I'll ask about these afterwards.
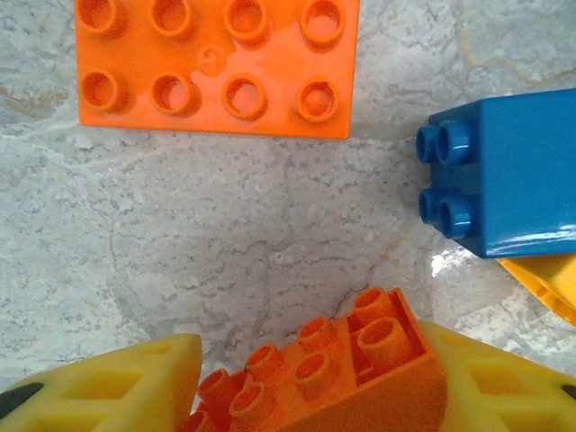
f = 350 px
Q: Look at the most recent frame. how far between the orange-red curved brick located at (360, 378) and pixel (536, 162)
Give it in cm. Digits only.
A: 5.2
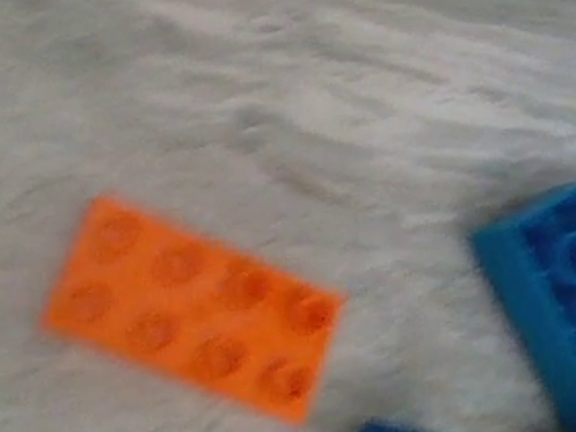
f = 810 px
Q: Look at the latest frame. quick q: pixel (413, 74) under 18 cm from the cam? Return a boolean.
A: False
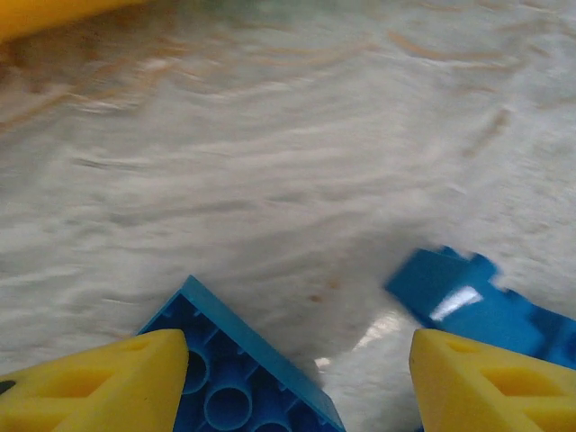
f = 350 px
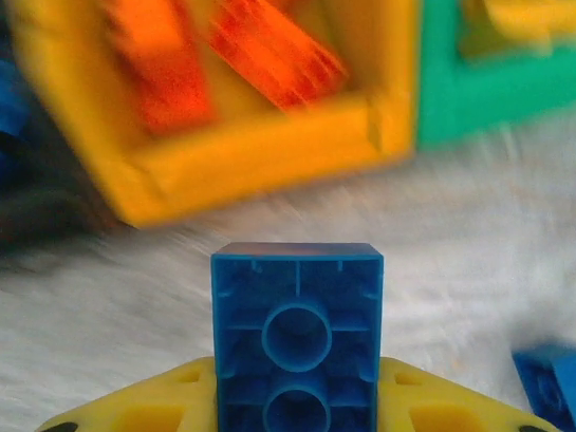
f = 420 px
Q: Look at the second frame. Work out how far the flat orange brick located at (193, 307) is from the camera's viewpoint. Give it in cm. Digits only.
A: 18.0
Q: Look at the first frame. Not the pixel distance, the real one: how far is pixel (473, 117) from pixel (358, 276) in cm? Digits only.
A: 5.4
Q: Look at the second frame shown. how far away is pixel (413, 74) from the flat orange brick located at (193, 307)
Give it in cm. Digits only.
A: 9.8
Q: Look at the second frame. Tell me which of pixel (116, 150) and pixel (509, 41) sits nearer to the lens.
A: pixel (116, 150)
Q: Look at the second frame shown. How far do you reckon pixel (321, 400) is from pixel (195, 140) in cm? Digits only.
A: 7.3
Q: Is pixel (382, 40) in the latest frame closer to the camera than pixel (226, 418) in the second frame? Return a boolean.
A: True
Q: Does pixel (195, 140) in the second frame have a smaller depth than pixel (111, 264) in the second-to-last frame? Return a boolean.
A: False
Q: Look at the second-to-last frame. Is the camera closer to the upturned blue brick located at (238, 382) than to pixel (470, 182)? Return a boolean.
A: True
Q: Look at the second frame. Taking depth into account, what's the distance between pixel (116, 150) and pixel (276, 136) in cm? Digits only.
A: 4.3
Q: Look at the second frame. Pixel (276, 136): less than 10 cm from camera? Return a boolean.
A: False
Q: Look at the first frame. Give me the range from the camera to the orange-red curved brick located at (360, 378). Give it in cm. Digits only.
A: 6.2
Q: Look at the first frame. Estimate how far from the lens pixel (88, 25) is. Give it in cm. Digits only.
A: 7.6
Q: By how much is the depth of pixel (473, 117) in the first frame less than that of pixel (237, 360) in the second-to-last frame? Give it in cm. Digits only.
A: 3.4
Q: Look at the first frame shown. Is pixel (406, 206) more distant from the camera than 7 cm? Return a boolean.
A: True
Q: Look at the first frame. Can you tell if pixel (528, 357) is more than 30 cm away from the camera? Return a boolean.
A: False
